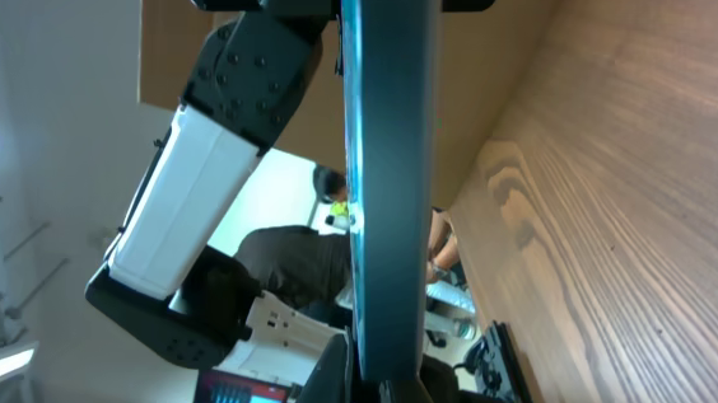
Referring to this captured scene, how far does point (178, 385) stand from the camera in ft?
12.251

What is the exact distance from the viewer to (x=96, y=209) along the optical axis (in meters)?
2.997

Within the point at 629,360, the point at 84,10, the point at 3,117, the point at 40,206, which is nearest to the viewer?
the point at 629,360

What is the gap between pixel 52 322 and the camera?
338.7 centimetres

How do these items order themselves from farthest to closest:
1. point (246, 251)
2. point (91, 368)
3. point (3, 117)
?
point (91, 368) > point (3, 117) > point (246, 251)

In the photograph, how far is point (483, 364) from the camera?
1.834 ft

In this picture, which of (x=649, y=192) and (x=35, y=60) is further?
(x=35, y=60)

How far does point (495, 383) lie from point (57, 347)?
411.4 centimetres

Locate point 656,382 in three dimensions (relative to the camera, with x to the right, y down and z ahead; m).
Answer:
(0.252, 0.153, 0.342)

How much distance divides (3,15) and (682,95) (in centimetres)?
327.7

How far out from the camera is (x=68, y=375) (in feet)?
11.768

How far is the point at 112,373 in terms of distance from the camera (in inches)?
142.00

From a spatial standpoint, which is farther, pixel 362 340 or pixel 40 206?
pixel 40 206

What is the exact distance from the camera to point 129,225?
292 millimetres

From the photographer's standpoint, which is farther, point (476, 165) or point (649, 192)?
point (476, 165)

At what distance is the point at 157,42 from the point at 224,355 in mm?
624

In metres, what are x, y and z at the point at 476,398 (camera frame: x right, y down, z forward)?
(0.138, 0.231, 0.478)

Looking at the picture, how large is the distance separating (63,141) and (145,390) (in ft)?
7.590

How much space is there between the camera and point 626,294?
39.9cm

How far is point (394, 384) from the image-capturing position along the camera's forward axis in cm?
6.8

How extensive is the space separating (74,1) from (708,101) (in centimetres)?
305.7

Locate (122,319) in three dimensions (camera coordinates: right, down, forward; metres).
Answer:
(-0.184, 0.092, 0.323)

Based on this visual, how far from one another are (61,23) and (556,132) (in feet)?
9.642
